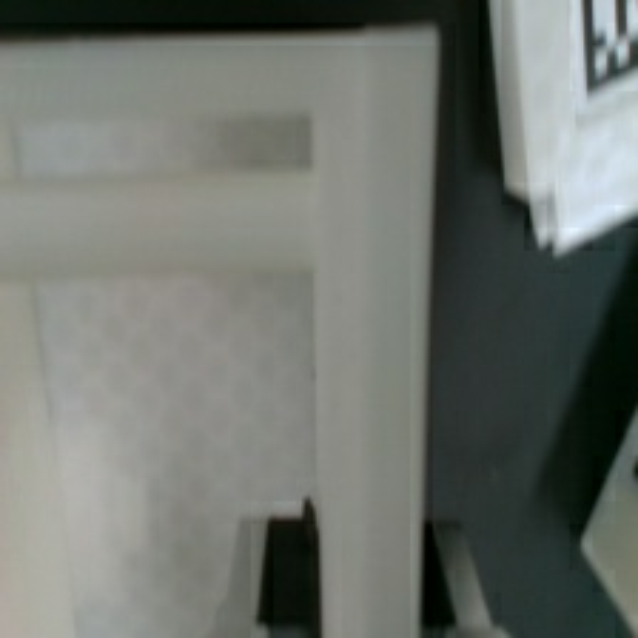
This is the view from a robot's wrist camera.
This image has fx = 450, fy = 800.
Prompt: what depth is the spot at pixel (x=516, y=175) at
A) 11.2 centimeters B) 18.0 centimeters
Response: A

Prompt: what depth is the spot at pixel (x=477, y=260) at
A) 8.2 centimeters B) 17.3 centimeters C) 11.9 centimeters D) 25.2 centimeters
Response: C

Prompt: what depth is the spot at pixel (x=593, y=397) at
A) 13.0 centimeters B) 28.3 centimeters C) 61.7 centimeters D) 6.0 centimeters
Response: A

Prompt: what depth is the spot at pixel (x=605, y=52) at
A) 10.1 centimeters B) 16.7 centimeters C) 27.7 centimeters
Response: A

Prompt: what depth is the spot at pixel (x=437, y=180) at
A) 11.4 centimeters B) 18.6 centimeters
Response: A

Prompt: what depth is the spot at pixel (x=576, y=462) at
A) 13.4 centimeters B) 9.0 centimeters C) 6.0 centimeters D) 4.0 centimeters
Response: A

